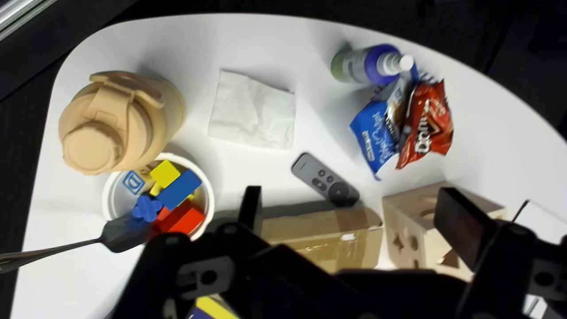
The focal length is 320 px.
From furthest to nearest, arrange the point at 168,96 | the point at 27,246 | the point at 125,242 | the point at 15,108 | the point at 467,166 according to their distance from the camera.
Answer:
1. the point at 15,108
2. the point at 467,166
3. the point at 27,246
4. the point at 125,242
5. the point at 168,96

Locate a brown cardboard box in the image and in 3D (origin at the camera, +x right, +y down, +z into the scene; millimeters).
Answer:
(318, 232), at (53, 116, 523)

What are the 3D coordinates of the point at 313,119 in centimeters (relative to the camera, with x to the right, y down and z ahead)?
(4.8, -7.0, 55.3)

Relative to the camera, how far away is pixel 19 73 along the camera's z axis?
0.46m

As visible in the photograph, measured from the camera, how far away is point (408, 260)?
0.58m

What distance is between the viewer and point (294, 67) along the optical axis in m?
0.53

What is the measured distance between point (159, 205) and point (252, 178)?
15.4cm

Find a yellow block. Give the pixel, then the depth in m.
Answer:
(165, 174), 0.457 m

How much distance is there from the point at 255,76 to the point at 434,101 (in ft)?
0.92

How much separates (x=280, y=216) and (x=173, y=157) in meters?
0.22

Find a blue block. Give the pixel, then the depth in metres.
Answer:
(179, 190), 0.463 metres

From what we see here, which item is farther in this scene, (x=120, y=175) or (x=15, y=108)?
(x=15, y=108)

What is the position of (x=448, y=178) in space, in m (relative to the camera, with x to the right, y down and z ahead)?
(0.324, 0.037, 0.645)

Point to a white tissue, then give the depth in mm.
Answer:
(252,110), 513 mm

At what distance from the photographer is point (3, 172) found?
4.155 feet

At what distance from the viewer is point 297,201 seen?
58.2cm

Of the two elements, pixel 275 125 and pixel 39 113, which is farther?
pixel 39 113

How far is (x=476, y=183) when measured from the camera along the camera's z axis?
2.171 ft

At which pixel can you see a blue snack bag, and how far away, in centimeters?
(376, 128), 48.1 centimeters

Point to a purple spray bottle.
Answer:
(372,64)

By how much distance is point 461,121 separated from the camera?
0.62 metres

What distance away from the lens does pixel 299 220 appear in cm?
52.9

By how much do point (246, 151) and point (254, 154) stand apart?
1.5 cm
